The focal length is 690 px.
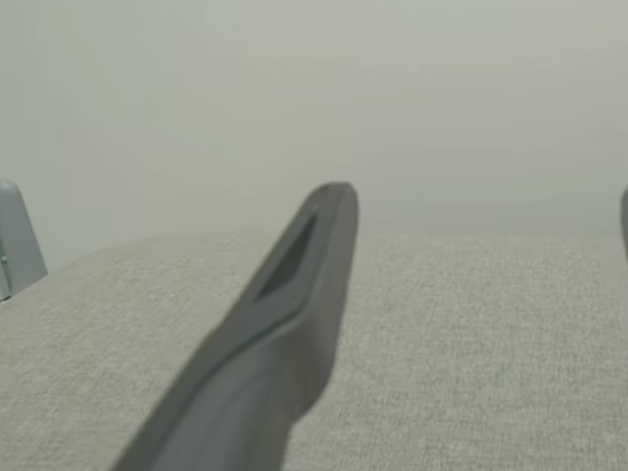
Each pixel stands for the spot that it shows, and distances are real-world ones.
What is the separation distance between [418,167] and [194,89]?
0.260 metres

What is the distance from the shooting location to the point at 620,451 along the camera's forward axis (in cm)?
26.2

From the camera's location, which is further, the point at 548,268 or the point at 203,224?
the point at 203,224

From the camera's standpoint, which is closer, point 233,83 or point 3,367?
point 3,367

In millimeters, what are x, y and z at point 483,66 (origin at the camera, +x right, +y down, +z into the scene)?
(165, -168, 668)

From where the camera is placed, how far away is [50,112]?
0.898 meters

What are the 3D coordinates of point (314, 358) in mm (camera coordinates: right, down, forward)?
(1, 15, 87)

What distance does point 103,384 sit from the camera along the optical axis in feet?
1.230

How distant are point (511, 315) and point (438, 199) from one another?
0.413 meters

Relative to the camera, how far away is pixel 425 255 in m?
0.442

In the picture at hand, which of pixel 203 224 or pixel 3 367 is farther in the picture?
pixel 203 224

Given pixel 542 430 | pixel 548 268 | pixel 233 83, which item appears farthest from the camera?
pixel 233 83

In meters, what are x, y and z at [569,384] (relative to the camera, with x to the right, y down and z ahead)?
(0.112, 0.068, 0.301)

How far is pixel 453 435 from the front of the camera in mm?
290

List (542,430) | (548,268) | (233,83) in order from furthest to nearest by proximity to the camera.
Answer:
1. (233,83)
2. (548,268)
3. (542,430)

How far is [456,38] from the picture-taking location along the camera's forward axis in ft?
2.180

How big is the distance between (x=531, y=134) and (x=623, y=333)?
395 millimetres

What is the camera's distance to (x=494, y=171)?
2.359ft

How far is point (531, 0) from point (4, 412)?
51.4cm

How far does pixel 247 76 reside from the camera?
775mm

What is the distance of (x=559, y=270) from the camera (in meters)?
0.398

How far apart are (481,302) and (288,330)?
31.0cm

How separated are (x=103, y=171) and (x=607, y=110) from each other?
595mm
